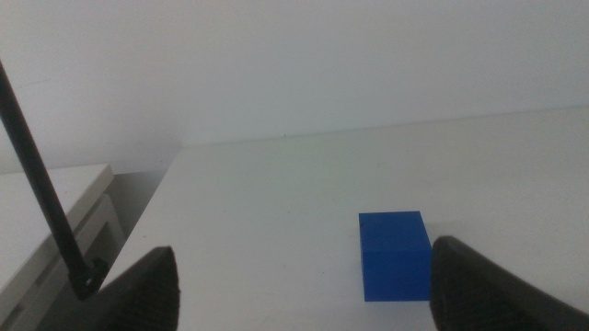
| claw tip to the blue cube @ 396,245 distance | 204 mm |
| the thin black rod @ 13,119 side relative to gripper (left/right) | Left |
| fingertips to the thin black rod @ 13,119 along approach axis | 274 mm |
